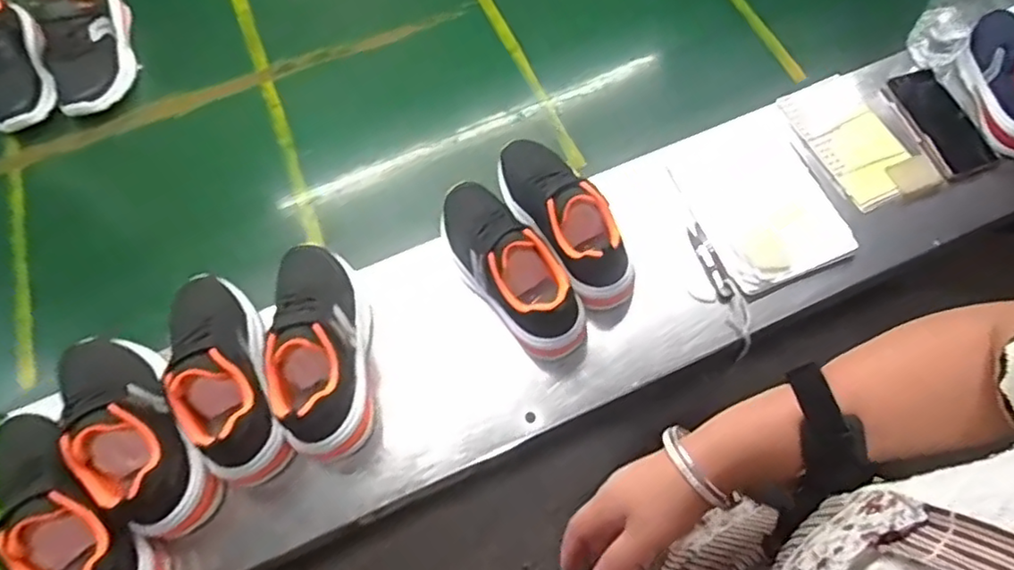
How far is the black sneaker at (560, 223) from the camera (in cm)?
73.0
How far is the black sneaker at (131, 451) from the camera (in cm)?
63.7
